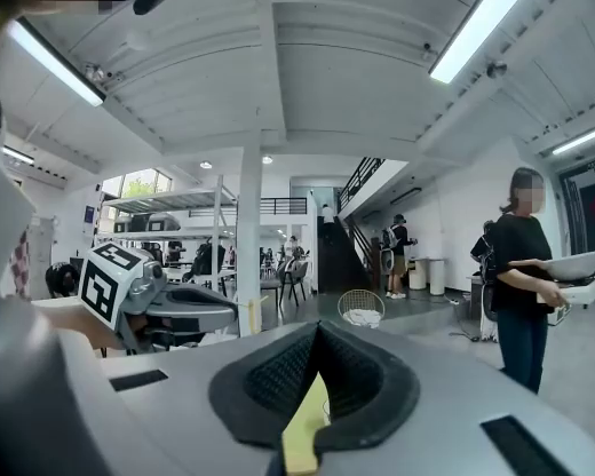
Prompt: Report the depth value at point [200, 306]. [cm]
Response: 18.9 centimetres

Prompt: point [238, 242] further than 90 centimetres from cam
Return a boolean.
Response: true

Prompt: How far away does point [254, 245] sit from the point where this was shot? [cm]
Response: 208.0 centimetres

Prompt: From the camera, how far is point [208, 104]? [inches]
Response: 65.5 inches

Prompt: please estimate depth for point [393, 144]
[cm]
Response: 219.9 centimetres

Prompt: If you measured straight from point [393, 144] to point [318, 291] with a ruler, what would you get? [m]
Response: 3.452 metres

